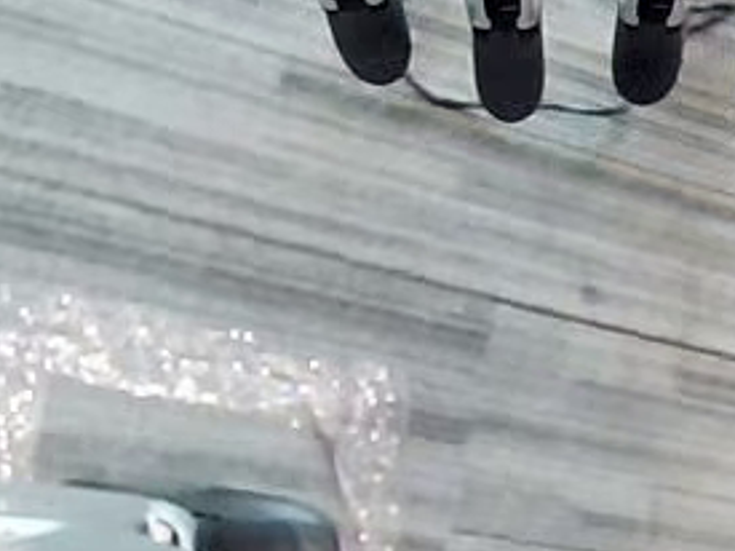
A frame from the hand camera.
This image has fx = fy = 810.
Camera distance of the spot at [602, 506]? -> approx. 0.582 m
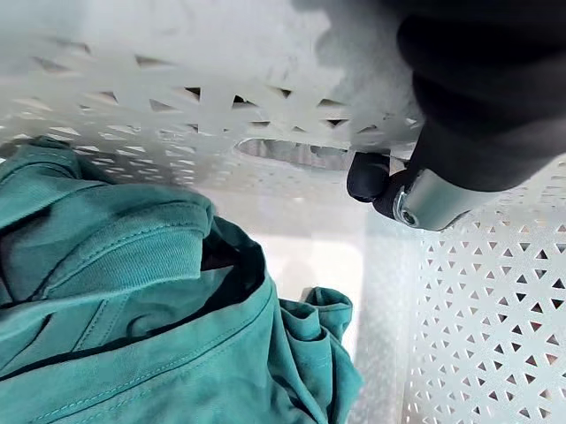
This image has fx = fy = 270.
Camera distance of the spot at [516, 288]? -> approx. 0.198 m
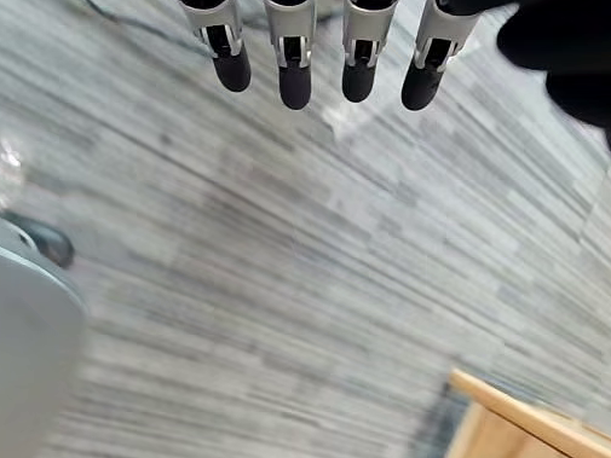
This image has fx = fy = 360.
Camera distance of the spot at [474, 161]? -> approx. 0.783 m
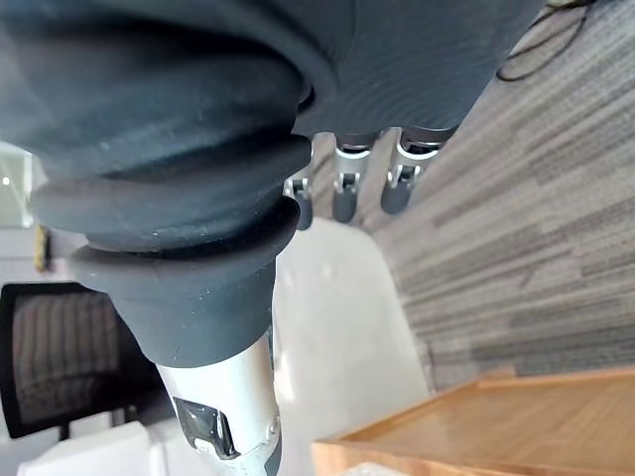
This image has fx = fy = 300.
Camera distance of the spot at [480, 351]? -> approx. 0.598 m
